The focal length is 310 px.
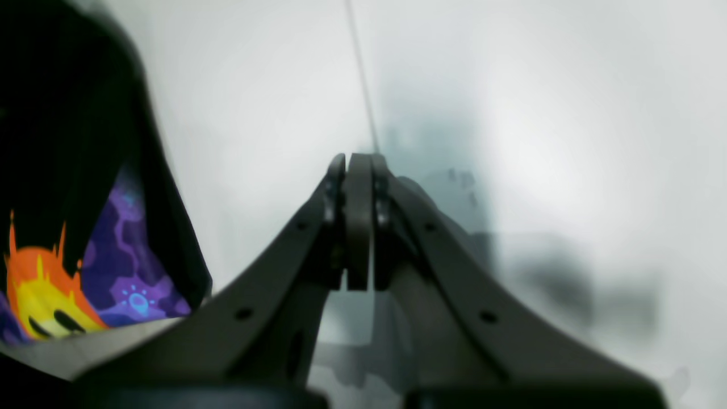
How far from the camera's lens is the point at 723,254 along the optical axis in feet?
0.38

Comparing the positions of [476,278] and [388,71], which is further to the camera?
[388,71]

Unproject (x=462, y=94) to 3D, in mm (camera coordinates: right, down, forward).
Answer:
(42, -47, 133)

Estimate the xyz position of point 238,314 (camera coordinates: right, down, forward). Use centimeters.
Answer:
(-2.4, 2.1, 5.9)

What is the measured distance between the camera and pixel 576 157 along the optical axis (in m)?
0.12

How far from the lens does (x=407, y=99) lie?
0.459 ft

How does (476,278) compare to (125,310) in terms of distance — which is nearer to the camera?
(476,278)

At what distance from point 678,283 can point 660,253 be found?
0.047 ft

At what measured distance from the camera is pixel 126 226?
0.18 m

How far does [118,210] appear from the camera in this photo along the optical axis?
7.13 inches

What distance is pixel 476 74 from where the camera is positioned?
0.427ft

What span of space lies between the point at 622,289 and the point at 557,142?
6.8cm

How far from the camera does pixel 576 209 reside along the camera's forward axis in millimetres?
129

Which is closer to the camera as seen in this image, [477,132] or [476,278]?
[476,278]

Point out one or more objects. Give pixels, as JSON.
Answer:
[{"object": "T-shirt", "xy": [68, 141]}]

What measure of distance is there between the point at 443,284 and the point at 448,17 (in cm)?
11.6

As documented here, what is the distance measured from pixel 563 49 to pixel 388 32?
7.0cm

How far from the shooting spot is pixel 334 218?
9.0 cm
